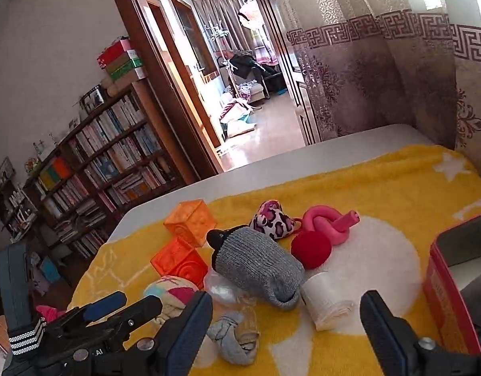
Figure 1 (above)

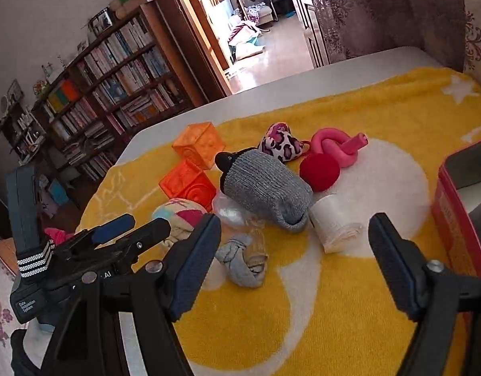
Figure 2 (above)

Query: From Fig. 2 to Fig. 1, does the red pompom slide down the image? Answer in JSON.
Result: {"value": "yes"}
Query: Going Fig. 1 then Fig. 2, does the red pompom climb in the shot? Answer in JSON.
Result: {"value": "yes"}
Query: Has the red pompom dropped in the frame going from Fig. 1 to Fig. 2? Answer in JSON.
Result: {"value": "no"}
